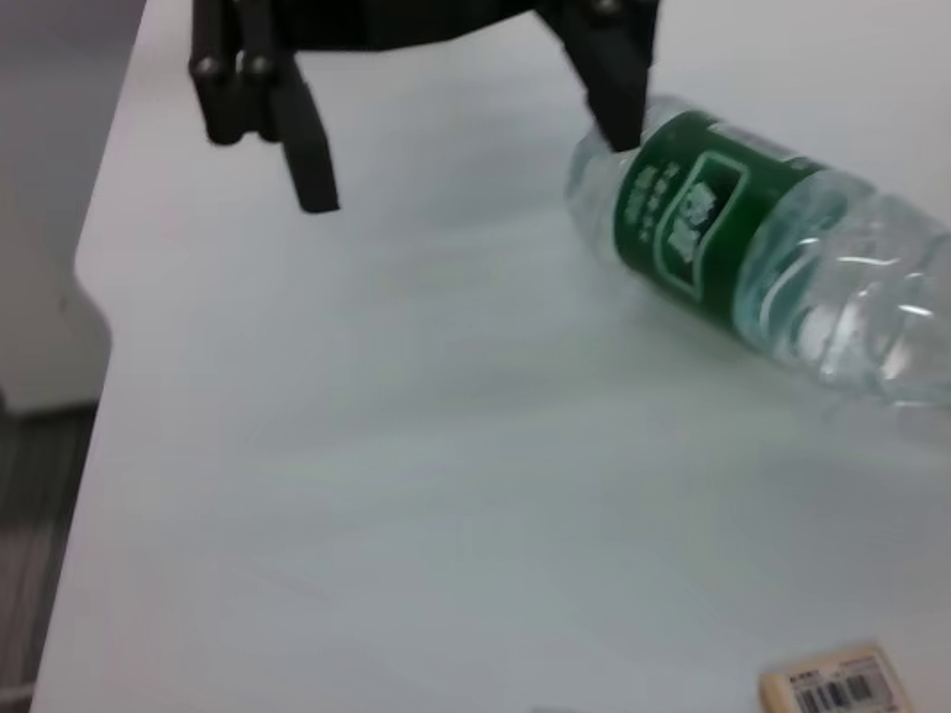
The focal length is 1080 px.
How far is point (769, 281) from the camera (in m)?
0.32
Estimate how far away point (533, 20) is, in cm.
52.3
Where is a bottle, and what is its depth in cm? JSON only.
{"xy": [824, 272], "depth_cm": 31.6}
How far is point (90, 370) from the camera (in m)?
1.39
